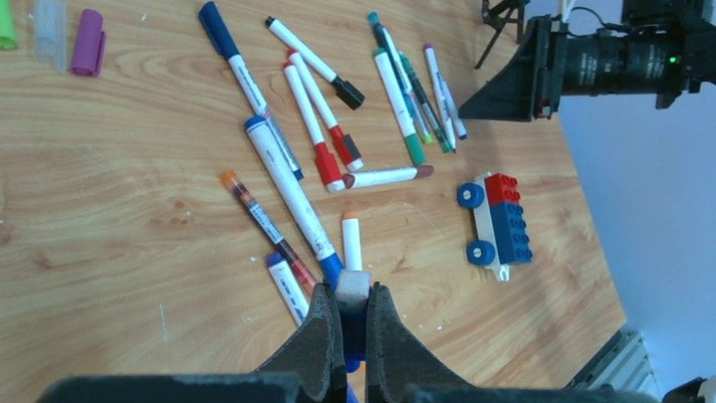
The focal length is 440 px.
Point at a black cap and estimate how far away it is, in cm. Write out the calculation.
Pixel: (348, 93)
Edge pixels: (334, 80), (361, 104)
Span in pixels = sqrt((361 - 334)**2 + (104 - 80)**2) = 36 px
Actual span ~ 3.1 cm
Depth = focal length * actual span / span in pixels = 440 * 3.1 / 36 = 37.9 cm
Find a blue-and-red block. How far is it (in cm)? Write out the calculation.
Pixel: (499, 184)
Edge pixels: (499, 174), (517, 263)
Span in pixels = sqrt((517 - 499)**2 + (263 - 174)**2) = 91 px
Actual span ~ 9.5 cm
Depth = focal length * actual span / span in pixels = 440 * 9.5 / 91 = 45.9 cm
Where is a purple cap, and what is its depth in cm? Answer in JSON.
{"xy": [85, 65], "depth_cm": 24.1}
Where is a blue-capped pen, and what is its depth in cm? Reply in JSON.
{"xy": [221, 32], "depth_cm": 30.8}
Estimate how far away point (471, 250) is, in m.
0.456
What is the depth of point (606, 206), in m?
0.762
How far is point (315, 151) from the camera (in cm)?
35.3
